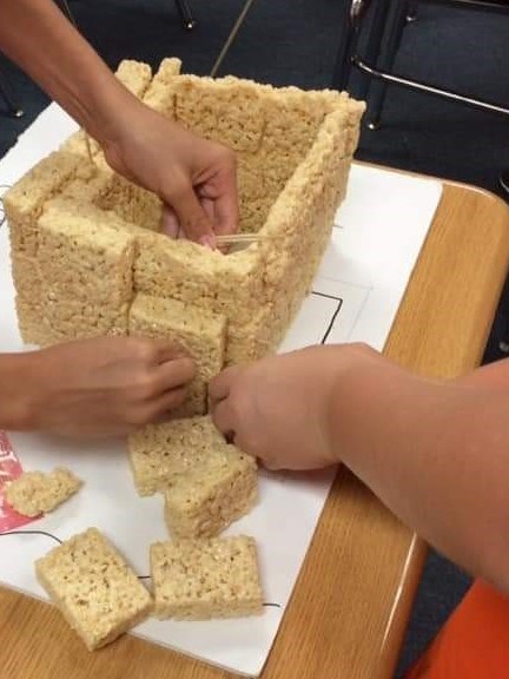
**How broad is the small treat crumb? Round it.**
2cm

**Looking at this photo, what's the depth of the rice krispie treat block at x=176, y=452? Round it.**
80cm

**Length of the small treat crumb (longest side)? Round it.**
4cm

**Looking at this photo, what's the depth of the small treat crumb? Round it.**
79cm

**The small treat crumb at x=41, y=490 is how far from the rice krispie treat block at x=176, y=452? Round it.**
8cm

